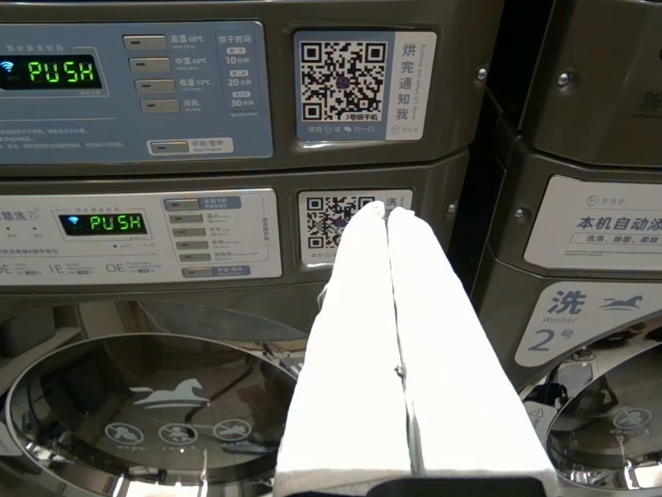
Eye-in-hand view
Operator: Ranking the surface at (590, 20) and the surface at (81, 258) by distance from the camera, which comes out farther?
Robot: The surface at (81, 258).
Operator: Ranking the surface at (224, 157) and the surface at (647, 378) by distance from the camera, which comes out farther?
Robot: The surface at (647, 378).
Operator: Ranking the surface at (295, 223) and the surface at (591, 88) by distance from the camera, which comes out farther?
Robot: The surface at (295, 223).
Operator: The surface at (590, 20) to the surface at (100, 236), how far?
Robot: About 16.9 inches.
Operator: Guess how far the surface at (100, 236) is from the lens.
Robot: About 17.7 inches.
